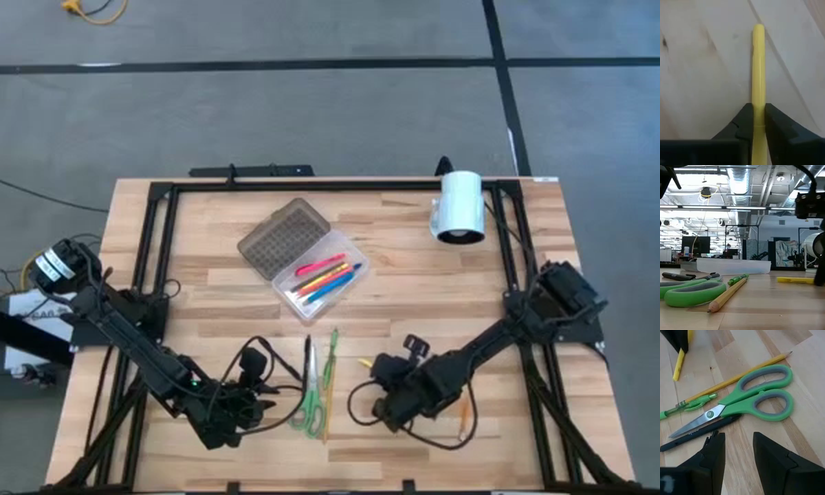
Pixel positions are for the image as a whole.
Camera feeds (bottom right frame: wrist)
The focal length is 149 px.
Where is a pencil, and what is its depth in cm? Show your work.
Position in the image: (735, 378)
Edges: (687, 402), (790, 352)
Size in pixels = sqrt((790 - 687)^2 + (402 - 352)^2) = 114 px
Real size: about 16.6 cm
Distance from the camera = focal length * real size / size in pixels = 149 * 16.6 / 114 = 21.7 cm
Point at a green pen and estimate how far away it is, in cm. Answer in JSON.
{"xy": [682, 408], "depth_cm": 23.9}
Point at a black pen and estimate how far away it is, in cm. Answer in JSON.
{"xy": [698, 433], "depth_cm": 20.7}
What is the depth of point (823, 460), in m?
0.142
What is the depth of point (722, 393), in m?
0.220
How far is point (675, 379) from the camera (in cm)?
27.3
